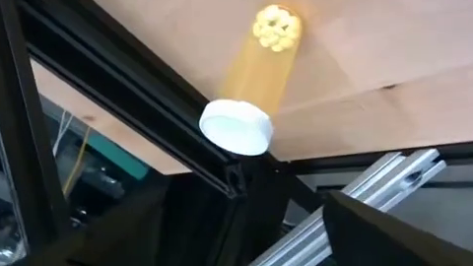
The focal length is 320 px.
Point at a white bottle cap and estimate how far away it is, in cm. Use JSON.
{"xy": [234, 123], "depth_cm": 11.8}
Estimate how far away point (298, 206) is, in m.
0.249
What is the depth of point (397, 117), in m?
0.173
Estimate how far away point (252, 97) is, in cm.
11.9
